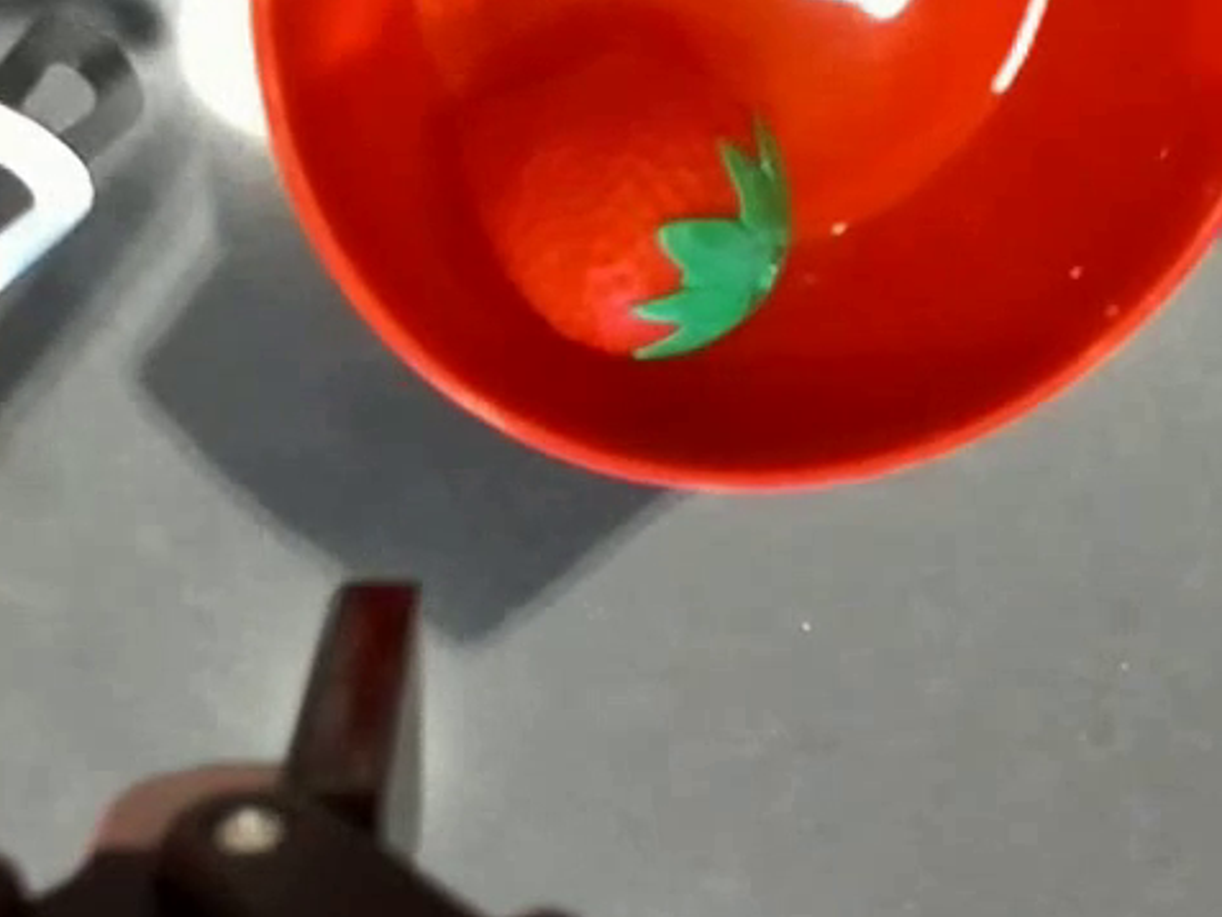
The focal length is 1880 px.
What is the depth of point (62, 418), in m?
0.32
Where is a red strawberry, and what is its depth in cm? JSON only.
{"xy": [639, 211], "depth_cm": 25.2}
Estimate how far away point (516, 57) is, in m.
0.29
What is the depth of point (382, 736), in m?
0.13
